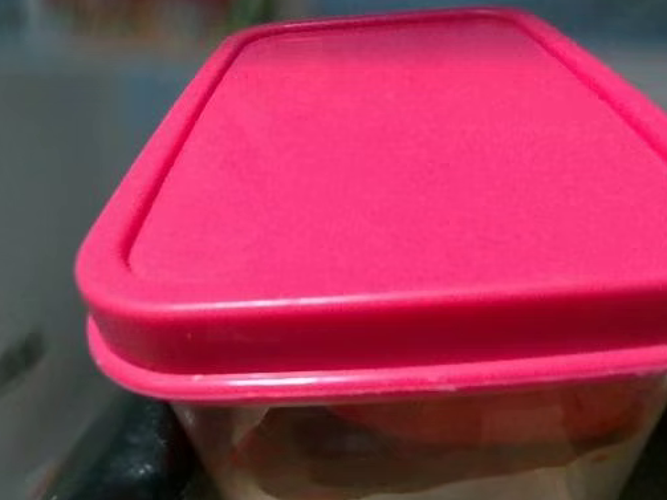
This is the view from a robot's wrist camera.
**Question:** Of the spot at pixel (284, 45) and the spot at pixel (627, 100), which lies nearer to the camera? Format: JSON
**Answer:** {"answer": "spot at pixel (627, 100)"}

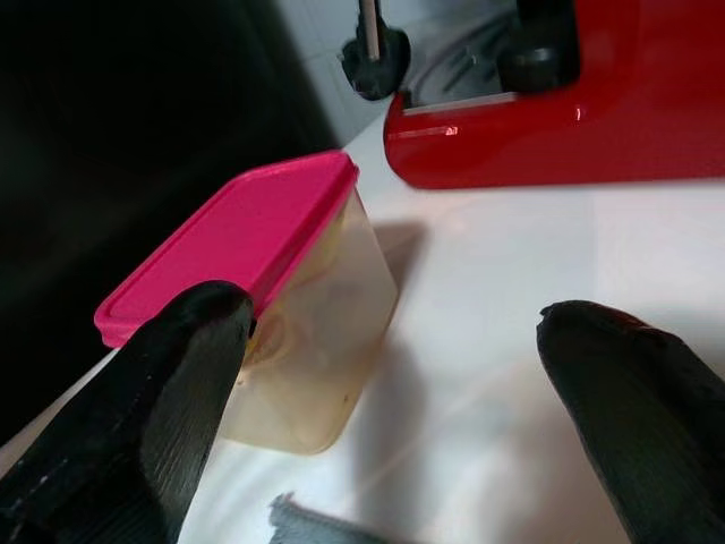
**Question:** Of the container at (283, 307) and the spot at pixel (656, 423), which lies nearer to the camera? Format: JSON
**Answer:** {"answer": "spot at pixel (656, 423)"}

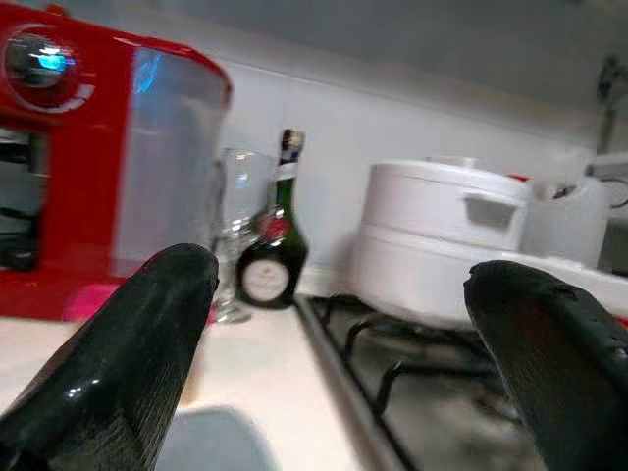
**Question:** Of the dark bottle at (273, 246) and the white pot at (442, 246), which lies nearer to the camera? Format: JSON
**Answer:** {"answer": "white pot"}

